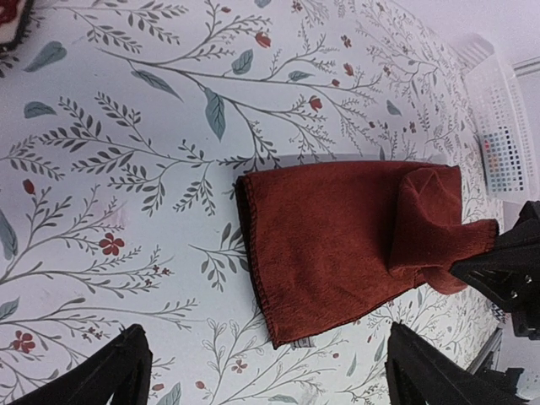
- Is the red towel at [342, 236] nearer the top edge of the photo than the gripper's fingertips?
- Yes
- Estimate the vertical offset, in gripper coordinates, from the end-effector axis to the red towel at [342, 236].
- Down by 47 millimeters
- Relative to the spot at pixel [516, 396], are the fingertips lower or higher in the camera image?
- Higher
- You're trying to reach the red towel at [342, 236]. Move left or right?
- Right
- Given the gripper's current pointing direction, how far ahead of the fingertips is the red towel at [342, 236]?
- About 143 millimeters
